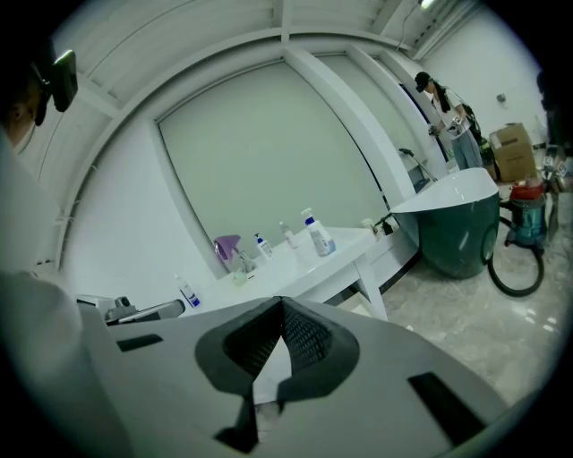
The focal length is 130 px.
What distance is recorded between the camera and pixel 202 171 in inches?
37.48

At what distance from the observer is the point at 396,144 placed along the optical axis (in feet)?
3.461

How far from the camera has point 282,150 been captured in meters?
0.989

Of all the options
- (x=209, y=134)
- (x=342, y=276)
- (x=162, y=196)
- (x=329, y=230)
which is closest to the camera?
(x=342, y=276)

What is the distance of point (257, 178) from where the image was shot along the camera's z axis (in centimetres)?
99.3

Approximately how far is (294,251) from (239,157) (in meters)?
0.840

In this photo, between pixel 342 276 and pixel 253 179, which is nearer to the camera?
pixel 342 276

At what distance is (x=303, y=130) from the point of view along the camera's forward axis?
986mm

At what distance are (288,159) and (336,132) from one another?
1.725ft

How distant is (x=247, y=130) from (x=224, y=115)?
289mm

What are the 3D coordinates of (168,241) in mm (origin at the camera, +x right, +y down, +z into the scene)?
(-821, 79, 789)

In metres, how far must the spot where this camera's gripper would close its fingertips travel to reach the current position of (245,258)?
0.677

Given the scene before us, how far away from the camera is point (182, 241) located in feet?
2.605

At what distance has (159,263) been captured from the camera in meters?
0.793

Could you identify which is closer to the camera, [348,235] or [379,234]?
[348,235]

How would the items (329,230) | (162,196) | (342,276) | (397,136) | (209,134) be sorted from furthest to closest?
(397,136) > (209,134) > (162,196) > (329,230) > (342,276)

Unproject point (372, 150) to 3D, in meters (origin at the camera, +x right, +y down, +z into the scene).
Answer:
(0.743, -0.681, 0.932)

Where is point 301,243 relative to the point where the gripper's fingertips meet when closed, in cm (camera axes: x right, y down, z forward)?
(10.5, 2.3, 67.6)

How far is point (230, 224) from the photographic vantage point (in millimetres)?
1002

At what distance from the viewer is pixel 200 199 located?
968mm

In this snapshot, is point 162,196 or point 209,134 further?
point 209,134

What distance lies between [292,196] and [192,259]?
85.0cm

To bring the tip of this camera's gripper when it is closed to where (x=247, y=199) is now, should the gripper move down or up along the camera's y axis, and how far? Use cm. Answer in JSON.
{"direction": "up", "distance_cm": 28.9}

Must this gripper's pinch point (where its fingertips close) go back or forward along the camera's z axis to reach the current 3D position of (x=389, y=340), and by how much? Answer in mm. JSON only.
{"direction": "back", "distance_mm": 53}

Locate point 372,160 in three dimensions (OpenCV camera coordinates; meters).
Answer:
(0.776, -0.618, 0.986)

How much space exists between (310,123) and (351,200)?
76.2 cm

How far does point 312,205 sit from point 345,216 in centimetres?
29.3
